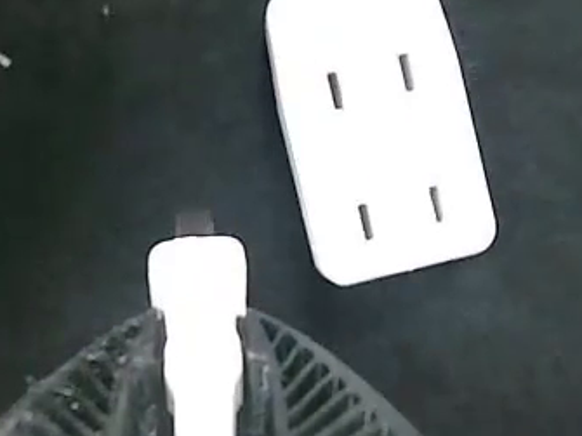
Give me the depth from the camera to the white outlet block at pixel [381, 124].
around 5 in
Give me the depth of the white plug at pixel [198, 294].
around 5 in
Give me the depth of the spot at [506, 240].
around 6 in
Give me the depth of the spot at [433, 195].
around 5 in
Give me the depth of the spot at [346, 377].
around 4 in
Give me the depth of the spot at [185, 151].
around 6 in
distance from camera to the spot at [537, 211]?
around 6 in
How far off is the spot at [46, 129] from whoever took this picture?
around 6 in
